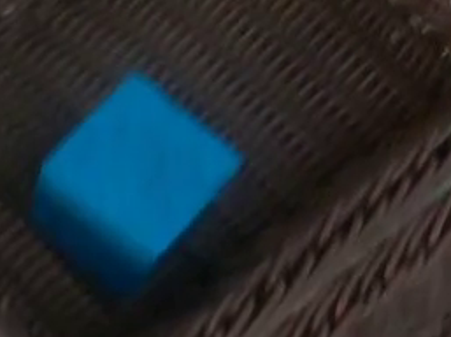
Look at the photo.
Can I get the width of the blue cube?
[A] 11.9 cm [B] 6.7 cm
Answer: B
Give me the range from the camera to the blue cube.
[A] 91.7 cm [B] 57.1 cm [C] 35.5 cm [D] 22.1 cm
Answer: C
